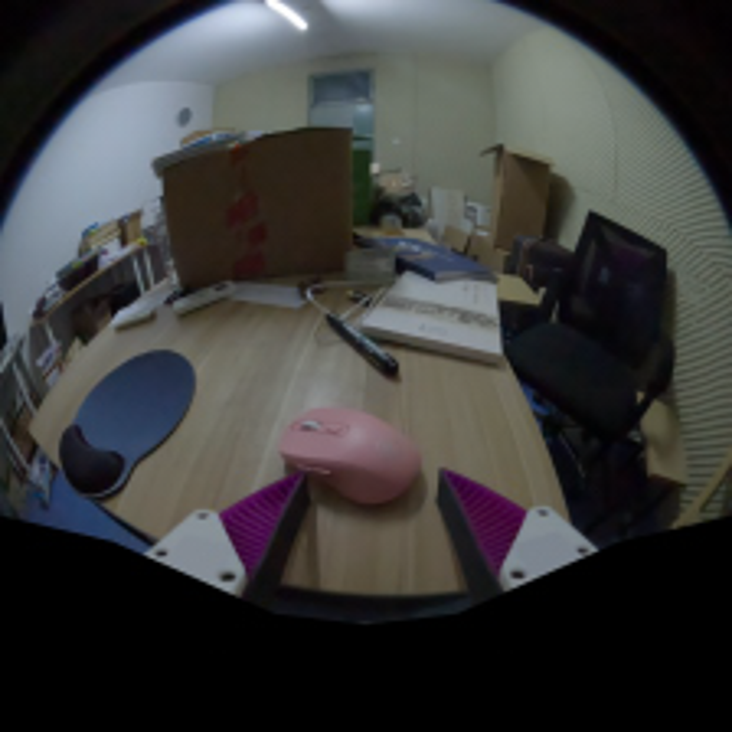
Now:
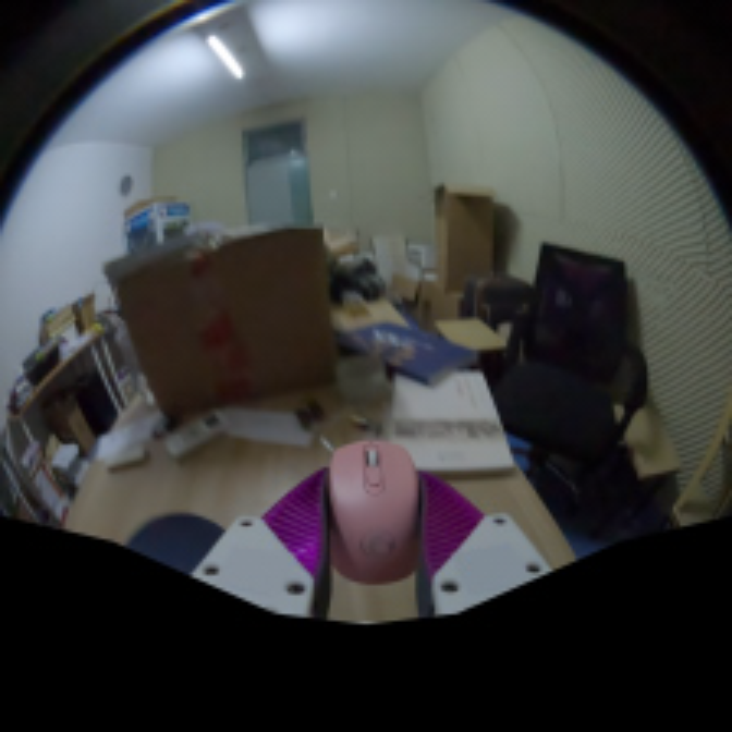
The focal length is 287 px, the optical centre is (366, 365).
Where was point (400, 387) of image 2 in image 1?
[405, 278]
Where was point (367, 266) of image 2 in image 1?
[414, 199]
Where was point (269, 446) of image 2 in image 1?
[264, 306]
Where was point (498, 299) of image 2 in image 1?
[541, 260]
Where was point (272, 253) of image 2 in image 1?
[302, 145]
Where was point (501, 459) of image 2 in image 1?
[489, 347]
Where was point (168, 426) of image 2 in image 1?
[181, 294]
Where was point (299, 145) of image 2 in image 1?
[366, 93]
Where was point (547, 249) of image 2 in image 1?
[593, 218]
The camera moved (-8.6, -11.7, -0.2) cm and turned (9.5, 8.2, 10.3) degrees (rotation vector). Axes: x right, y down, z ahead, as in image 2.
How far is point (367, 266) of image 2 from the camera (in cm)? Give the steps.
Same point in image 1: (414, 199)
Lens distortion: too large to triangulate
Estimated depth ≈ 122.8 cm
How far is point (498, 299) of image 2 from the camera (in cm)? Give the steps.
Same point in image 1: (541, 260)
Lens distortion: too large to triangulate
Estimated depth ≈ 157.6 cm
